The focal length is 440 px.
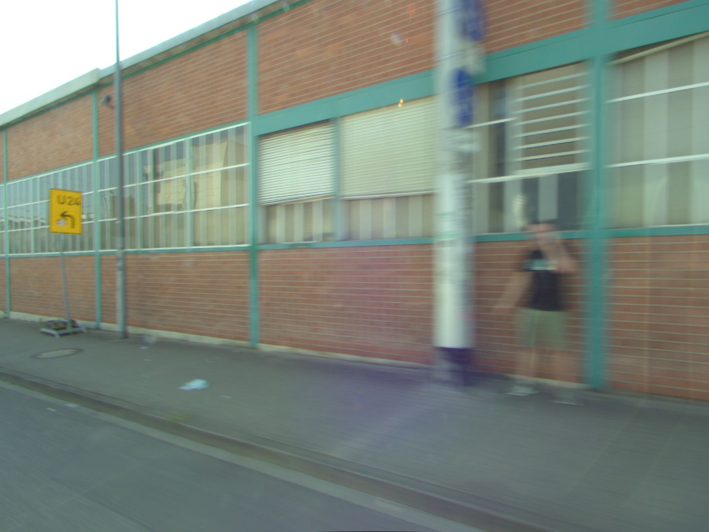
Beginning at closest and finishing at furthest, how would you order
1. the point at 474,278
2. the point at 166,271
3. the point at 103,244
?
the point at 474,278
the point at 166,271
the point at 103,244

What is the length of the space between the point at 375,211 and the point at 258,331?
2.74 metres

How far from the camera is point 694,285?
3.92 m

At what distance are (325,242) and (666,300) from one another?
4.19 m

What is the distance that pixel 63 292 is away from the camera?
11042mm

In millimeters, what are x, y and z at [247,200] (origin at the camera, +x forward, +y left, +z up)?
(7722, 1879, 1107)

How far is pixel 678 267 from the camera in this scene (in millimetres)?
3994

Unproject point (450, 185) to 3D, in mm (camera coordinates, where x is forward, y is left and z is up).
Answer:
(4650, -1033, 831)

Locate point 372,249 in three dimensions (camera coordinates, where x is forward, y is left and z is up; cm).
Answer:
(589, -25, 22)

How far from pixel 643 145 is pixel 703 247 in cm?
119

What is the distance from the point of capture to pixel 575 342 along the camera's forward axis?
447 cm

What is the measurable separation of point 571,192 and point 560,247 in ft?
4.88

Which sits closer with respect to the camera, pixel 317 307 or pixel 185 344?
pixel 317 307

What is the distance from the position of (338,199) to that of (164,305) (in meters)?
4.54

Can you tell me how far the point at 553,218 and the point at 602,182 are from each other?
602 mm

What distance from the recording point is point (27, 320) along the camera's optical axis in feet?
39.1

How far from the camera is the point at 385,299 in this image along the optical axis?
5782 mm

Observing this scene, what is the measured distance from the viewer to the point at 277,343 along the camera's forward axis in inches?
271

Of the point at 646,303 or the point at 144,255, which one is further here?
the point at 144,255

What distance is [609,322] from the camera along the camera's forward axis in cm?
428

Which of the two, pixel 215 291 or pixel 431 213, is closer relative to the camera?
pixel 431 213

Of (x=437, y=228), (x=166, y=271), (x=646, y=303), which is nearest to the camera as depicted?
(x=646, y=303)

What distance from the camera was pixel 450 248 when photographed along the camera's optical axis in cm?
463
